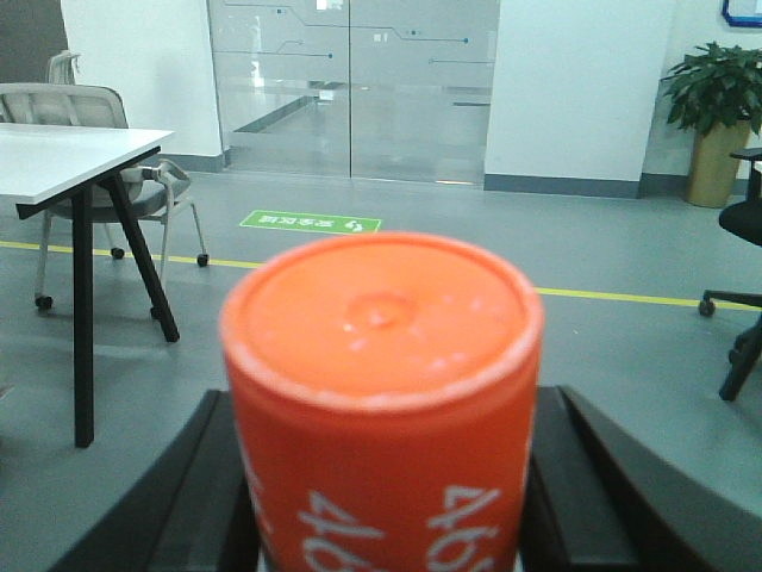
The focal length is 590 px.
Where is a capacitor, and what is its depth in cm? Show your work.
Pixel: (381, 358)
Edge pixels: (232, 402), (536, 402)
Apparent size = 536 - 232 = 304 px
Physical size ≈ 4.0 cm
Depth = focal length × physical size / apparent size = 590 × 4.0 / 304 = 7.8 cm
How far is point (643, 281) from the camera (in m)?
2.69
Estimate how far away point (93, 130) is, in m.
1.92
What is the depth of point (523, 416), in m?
0.08
